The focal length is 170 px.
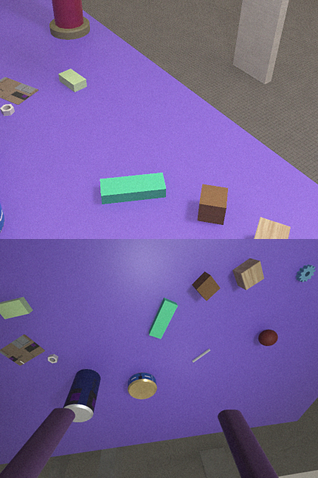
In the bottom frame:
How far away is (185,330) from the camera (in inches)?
16.15

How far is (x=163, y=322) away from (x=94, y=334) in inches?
6.47

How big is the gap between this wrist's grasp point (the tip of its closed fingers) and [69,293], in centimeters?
32.7

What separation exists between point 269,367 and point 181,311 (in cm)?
36.6

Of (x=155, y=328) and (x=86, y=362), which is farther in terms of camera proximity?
(x=86, y=362)

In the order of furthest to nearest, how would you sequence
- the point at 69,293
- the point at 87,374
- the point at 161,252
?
the point at 87,374 > the point at 69,293 > the point at 161,252

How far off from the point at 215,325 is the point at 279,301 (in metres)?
0.155

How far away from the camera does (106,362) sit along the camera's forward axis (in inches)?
17.46

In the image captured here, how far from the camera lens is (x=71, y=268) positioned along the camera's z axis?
0.302m

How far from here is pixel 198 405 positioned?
0.617 m

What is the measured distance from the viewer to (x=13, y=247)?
274 millimetres

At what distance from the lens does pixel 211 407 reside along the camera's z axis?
0.636 m

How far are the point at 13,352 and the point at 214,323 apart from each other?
0.485m

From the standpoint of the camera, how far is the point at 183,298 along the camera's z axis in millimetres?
361

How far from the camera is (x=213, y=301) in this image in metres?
0.373

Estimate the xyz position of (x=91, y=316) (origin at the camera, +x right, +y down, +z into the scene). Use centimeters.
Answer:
(-14.6, -9.1, 36.1)

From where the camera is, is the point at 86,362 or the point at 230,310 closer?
the point at 230,310

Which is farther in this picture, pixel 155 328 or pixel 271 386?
pixel 271 386

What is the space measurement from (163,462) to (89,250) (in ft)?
9.253

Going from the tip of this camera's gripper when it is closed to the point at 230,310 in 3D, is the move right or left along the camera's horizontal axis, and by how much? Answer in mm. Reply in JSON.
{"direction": "right", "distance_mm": 177}

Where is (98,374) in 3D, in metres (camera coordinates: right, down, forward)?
(-0.166, 0.045, 0.452)

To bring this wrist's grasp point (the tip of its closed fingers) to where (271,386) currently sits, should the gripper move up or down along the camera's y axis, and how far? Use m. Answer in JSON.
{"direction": "down", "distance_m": 0.067}

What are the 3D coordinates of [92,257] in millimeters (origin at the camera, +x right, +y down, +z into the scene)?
(-119, -180, 295)

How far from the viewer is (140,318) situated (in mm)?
378

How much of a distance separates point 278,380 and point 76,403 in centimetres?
63.5

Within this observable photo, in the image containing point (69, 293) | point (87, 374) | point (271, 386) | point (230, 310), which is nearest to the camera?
point (69, 293)

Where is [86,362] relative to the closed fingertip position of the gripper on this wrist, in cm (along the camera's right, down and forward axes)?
(-18.1, -2.3, 33.7)
